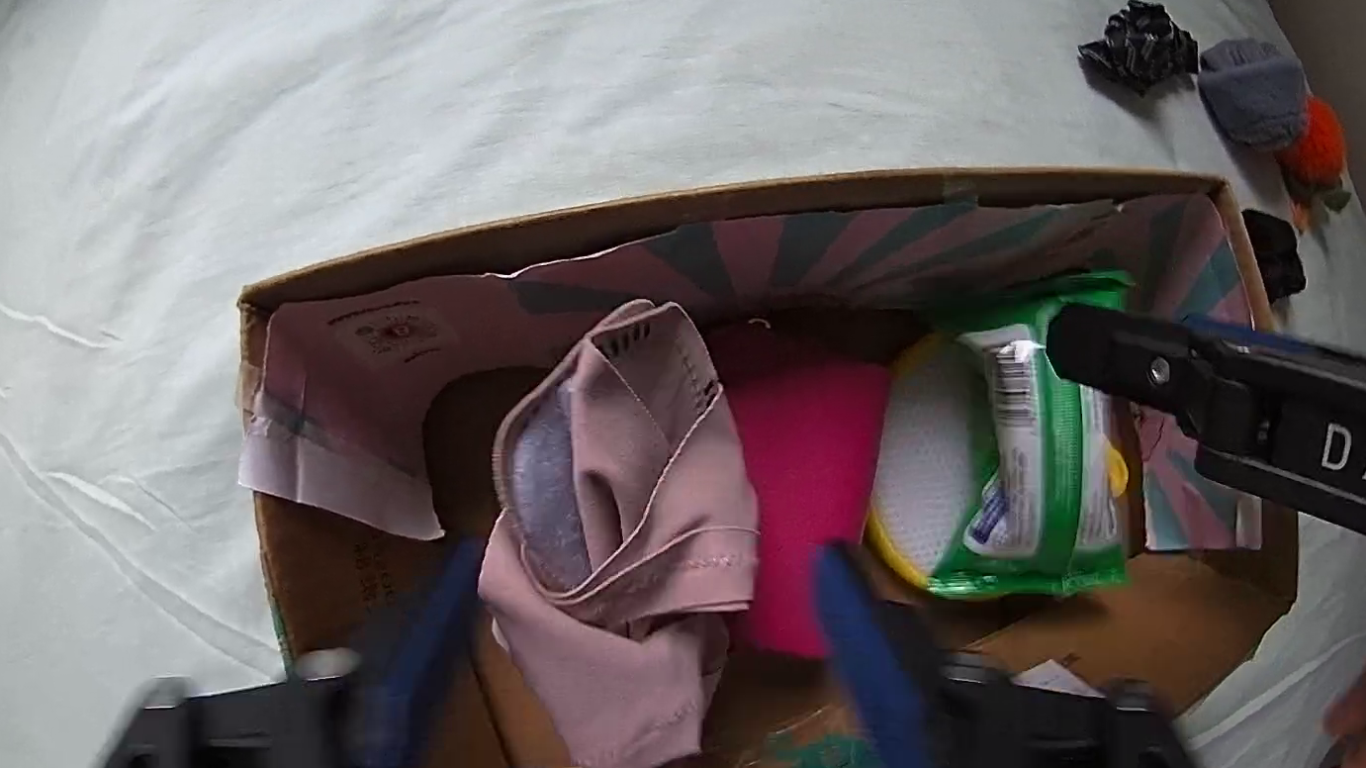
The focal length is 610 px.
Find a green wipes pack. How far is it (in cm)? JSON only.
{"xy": [998, 474], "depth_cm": 18.4}
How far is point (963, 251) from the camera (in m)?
0.160
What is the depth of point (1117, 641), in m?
0.152
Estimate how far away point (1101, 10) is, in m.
0.241
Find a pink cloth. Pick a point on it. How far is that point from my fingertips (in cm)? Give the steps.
Where the fingertips would meet: pixel (649, 551), depth ≈ 13.1 cm
Pink cloth: pixel (806, 407), depth ≈ 17.5 cm
Ahead = object depth - fingertip depth = 17.5 - 13.1 = 4.4 cm
Right of the fingertips ≈ 4.6 cm
Down from the fingertips ≈ -3.1 cm
Distance = sqrt(ahead^2 + right^2 + down^2) = sqrt(4.4^2 + 4.6^2 + (-3.1)^2) = 7.1 cm
